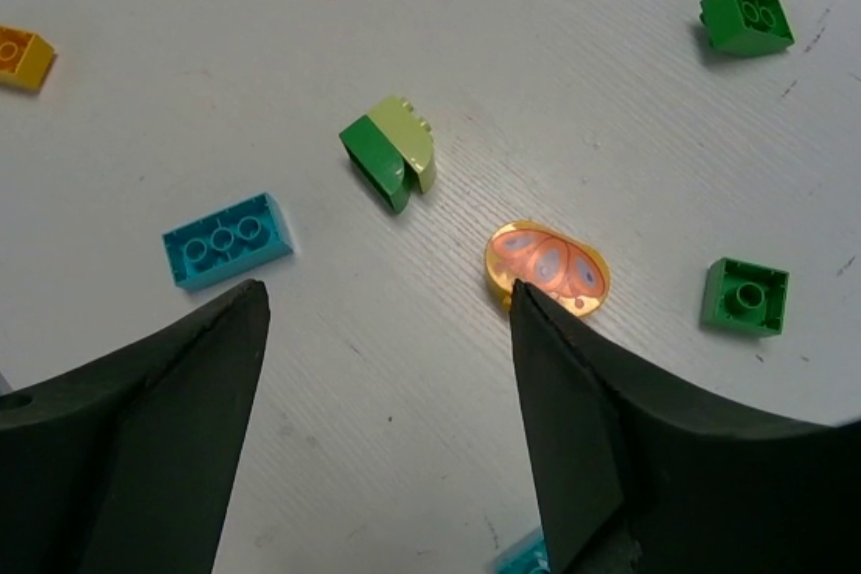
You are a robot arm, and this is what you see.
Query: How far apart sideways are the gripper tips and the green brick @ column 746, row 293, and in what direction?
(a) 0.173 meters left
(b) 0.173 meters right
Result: (b)
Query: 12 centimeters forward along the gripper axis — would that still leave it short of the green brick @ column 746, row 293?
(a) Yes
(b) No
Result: (b)
